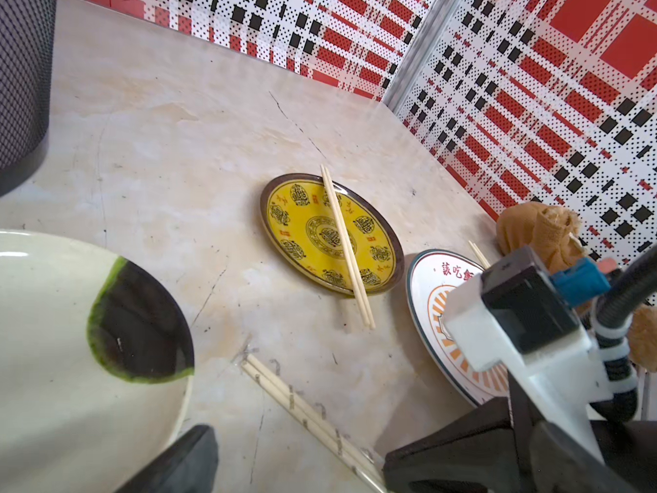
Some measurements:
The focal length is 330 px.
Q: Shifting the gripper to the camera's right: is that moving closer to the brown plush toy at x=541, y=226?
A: Yes.
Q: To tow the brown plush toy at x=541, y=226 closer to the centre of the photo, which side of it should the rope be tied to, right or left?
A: Left.
